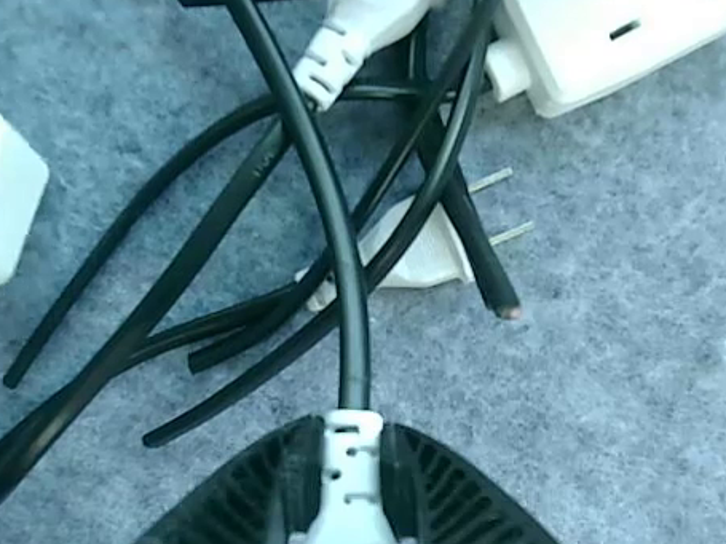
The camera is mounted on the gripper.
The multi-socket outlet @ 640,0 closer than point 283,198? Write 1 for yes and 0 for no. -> 1
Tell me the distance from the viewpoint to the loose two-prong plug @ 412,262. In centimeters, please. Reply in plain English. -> From where the picture was taken, the loose two-prong plug @ 412,262 is about 15 centimeters away.
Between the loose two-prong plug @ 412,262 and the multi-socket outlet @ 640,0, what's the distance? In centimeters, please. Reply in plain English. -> The loose two-prong plug @ 412,262 and the multi-socket outlet @ 640,0 sit about 7 centimeters from each other.
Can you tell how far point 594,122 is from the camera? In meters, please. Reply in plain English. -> Seen from the camera, point 594,122 lies at a depth of 0.16 meters.
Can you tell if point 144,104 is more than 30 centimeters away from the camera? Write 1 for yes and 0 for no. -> 0
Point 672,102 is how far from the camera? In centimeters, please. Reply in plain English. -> Along the camera's viewing axis, point 672,102 is 16 centimeters out.
